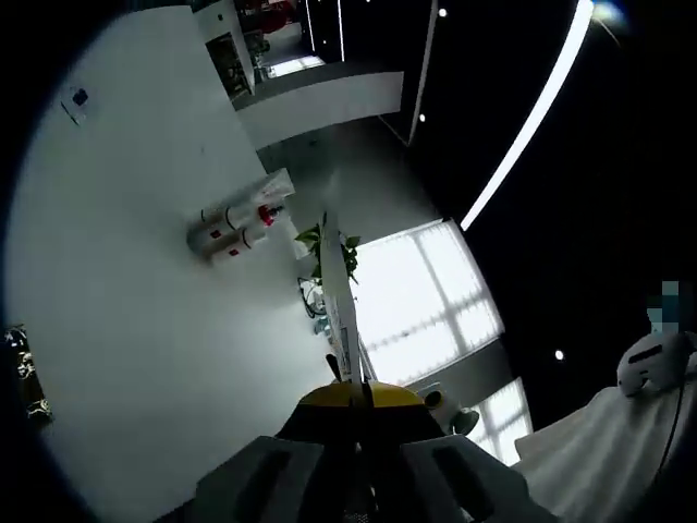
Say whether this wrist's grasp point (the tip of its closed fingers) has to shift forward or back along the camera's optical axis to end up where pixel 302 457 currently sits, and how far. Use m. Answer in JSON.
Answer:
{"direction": "back", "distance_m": 0.074}

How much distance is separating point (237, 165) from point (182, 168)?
1.311ft

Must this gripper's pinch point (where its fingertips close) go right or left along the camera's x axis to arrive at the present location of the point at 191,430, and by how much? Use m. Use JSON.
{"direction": "left", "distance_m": 0.174}

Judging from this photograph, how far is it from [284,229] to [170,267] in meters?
1.041

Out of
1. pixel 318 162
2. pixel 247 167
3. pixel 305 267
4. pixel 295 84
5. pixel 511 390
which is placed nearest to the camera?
pixel 247 167

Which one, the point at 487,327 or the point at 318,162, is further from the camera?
the point at 318,162

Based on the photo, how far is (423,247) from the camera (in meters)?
2.796

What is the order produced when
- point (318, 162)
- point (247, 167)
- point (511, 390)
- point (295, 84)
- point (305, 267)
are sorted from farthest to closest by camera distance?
point (318, 162) > point (511, 390) > point (295, 84) > point (305, 267) > point (247, 167)

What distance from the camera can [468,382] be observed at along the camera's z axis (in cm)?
233.5

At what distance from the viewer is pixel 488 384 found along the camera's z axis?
233.3 cm

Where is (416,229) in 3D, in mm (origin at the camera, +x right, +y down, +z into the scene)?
(723, -592, 2817)

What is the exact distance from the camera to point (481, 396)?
2292 millimetres

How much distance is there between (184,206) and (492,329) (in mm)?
3104

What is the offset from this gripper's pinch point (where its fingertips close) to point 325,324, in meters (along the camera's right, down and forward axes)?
(-0.186, 0.213, 1.116)

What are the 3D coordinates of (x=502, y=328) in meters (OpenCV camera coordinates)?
(1.870, 0.683, 2.539)

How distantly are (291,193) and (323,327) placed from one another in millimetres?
962

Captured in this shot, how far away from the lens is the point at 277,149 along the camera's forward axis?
119.05 inches

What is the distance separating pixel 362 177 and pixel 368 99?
1.103 metres

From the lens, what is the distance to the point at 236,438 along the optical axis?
0.705 ft

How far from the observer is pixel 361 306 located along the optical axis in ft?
8.440

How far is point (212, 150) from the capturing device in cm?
44.3

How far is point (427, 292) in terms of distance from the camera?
264.0 centimetres

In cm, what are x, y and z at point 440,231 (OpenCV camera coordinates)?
(107.0, -58.9, 287.5)

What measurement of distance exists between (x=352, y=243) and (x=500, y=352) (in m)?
2.475

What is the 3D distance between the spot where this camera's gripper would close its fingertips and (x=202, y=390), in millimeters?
221

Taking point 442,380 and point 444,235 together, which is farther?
point 444,235

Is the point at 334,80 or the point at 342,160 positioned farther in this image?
the point at 342,160
